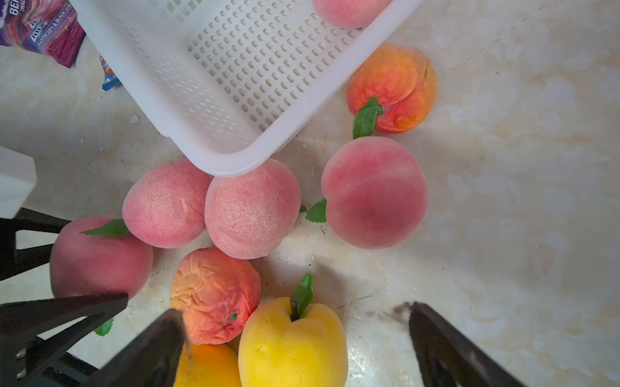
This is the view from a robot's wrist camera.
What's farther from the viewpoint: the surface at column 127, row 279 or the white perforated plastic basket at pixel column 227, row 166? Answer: The surface at column 127, row 279.
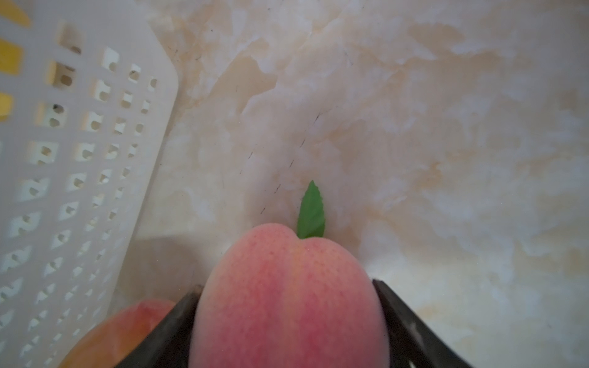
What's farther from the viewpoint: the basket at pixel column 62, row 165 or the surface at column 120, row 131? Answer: The surface at column 120, row 131.
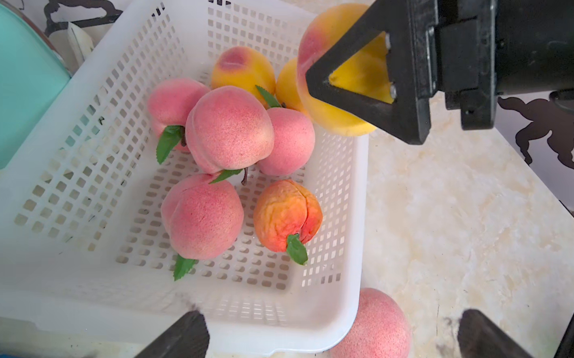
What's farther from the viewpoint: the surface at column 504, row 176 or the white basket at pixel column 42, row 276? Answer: The surface at column 504, row 176.
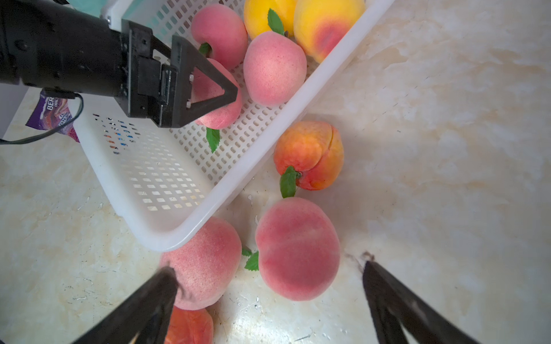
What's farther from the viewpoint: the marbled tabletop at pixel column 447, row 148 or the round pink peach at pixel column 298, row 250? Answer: The marbled tabletop.
